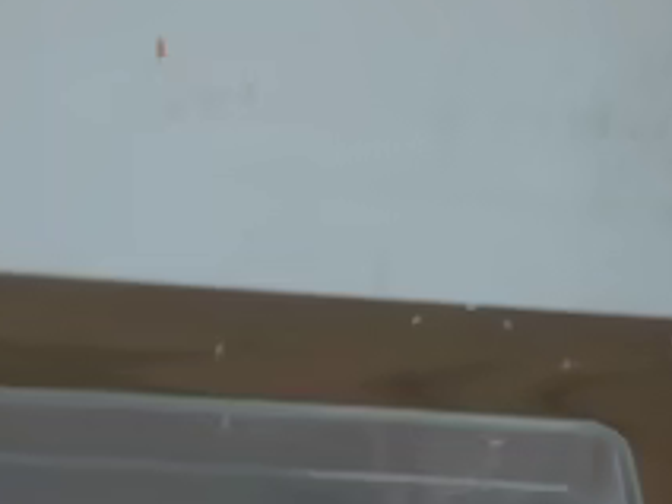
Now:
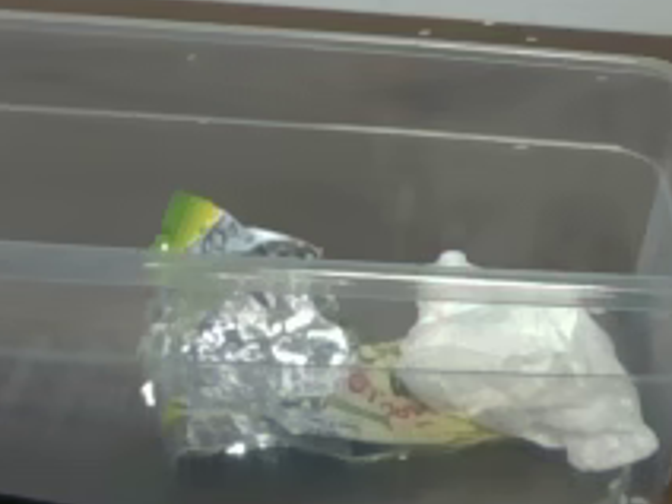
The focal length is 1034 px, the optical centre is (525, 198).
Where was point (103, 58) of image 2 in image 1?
[161, 424]
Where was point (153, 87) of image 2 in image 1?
[199, 444]
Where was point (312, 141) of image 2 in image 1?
[323, 483]
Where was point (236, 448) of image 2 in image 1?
out of view
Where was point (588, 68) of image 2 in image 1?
[541, 431]
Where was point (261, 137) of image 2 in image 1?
[283, 481]
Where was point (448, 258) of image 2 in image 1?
out of view
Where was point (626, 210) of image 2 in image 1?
out of view
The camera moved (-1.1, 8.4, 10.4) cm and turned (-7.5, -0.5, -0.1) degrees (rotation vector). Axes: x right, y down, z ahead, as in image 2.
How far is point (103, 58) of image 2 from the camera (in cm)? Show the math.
Match in image 1: (161, 424)
Lens distortion: small
With the camera's turn undone = (161, 424) rotated by (7.5, 0.5, 0.1) degrees = (178, 284)
Disparity in y = 284 - 58 = 226 px
Pixels from centre = 284 - 198 = 86 px
Depth = (focal length * move down - pixels from centre * move ahead) / disparity = (1034 * 8.4 - 86 * 10.4) / 226 = (8685.6 - 894.4) / 226 = 7791.2 / 226 = 34.5 cm
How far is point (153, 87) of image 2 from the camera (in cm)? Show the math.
Match in image 1: (199, 444)
Lens distortion: small
With the camera's turn undone = (199, 444) rotated by (7.5, 0.5, 0.1) degrees = (216, 304)
Disparity in y = 304 - 87 = 217 px
Pixels from centre = 304 - 198 = 106 px
Depth = (focal length * move down - pixels from centre * move ahead) / disparity = (1034 * 8.4 - 106 * 10.4) / 217 = (8685.6 - 1102.4) / 217 = 7583.2 / 217 = 34.9 cm
